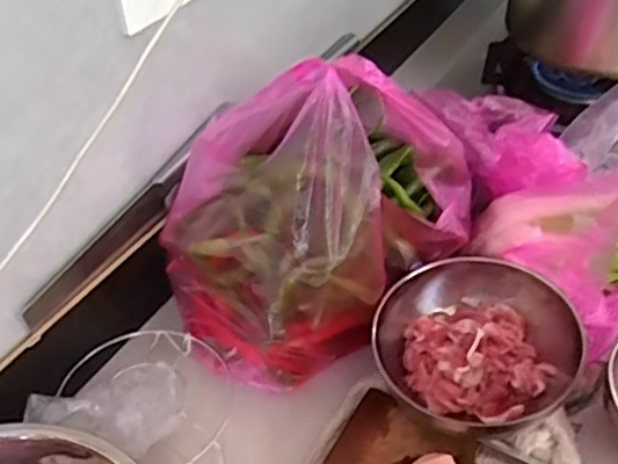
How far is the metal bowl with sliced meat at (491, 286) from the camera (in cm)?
57.1
